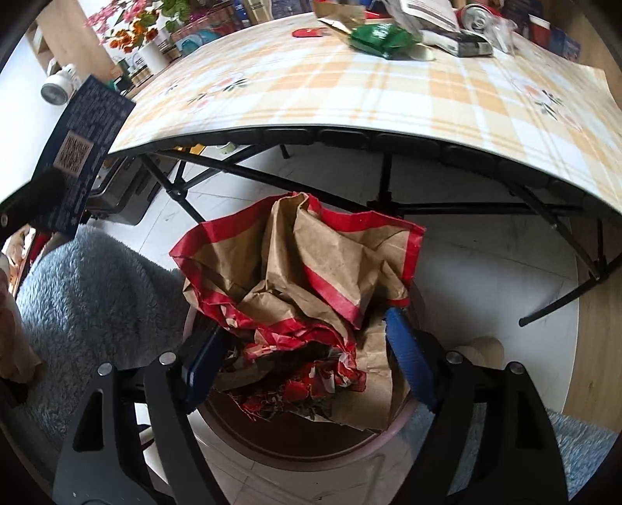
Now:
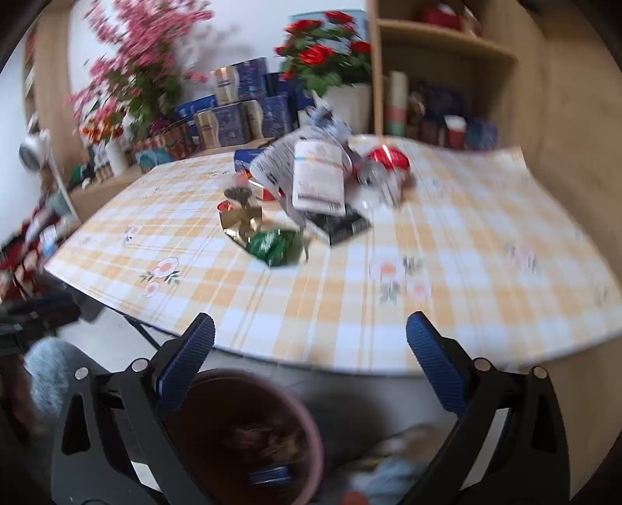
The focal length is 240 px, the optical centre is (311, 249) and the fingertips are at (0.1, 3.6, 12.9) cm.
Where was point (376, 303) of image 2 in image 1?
[539, 113]
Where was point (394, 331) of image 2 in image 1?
[570, 146]
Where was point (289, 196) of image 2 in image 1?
[395, 6]
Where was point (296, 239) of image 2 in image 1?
[415, 40]
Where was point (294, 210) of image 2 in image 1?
[405, 17]
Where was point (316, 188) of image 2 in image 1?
[426, 4]
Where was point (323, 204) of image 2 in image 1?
[437, 19]
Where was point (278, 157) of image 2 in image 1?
out of view
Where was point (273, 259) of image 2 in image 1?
[391, 51]
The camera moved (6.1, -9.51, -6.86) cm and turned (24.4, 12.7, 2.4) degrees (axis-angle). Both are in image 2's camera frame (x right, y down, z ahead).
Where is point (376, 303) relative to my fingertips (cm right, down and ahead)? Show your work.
Match in image 1: (539, 113)
Lens distortion: too large to triangulate
Depth ≈ 20.7 cm
Right of the camera ≈ 5.9 cm
Down from the camera ≈ 4.9 cm
Offset = (right, down, depth) − fingertips = (5.9, 4.9, 20.7) − (0.1, 3.6, 12.9) = (5.8, 1.3, 7.8) cm
Between the fingers? no
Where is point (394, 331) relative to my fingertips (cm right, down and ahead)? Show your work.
Match in image 1: (570, 146)
Lens distortion: too large to triangulate
Depth ≈ 18.3 cm
Right of the camera ≈ 6.9 cm
Down from the camera ≈ 6.8 cm
Offset = (right, down, depth) − fingertips = (6.9, 6.8, 18.3) − (0.1, 3.6, 12.9) = (6.8, 3.2, 5.4) cm
Between the fingers? no
